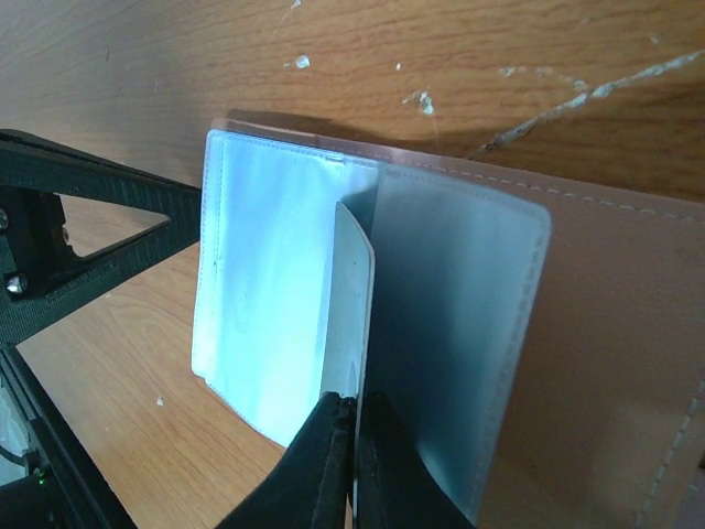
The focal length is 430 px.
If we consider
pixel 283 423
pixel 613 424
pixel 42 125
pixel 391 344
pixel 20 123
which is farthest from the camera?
pixel 20 123

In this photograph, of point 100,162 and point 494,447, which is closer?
point 494,447

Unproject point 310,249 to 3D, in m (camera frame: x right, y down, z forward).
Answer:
(-0.012, -0.004, 0.123)

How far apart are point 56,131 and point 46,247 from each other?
20.8 cm

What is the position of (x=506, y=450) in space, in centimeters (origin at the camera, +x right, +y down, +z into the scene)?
(3.4, 4.2, 9.5)

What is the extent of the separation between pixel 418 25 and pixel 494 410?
0.299 ft

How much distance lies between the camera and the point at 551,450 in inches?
3.49

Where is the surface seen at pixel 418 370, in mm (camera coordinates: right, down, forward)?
(16, 26, 103)

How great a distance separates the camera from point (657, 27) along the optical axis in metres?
0.072

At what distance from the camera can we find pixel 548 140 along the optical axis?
86mm

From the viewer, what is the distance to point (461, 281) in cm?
9.4

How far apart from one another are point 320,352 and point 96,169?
0.094m

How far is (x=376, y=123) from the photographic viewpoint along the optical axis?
115 millimetres

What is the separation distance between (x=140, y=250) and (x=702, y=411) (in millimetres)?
159

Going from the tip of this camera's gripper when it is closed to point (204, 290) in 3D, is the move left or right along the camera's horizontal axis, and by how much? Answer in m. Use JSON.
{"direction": "left", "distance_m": 0.056}

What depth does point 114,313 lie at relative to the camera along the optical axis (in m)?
0.258

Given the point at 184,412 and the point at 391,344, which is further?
the point at 184,412

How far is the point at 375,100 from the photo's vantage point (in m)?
0.114

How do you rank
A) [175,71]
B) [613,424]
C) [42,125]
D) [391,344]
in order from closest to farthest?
[613,424]
[391,344]
[175,71]
[42,125]

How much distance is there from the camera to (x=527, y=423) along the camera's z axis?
0.091 metres

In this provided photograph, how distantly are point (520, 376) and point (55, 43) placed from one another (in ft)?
1.196

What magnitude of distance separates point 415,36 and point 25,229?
0.137 metres

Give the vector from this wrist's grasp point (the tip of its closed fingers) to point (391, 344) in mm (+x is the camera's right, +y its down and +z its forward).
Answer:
(8, -12, 12)

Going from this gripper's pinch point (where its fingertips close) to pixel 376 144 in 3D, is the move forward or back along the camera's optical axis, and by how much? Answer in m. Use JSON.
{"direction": "forward", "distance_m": 0.019}

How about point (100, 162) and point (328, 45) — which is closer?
point (328, 45)

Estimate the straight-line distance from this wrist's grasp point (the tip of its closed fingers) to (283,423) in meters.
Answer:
0.055

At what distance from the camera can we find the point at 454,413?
3.85 inches
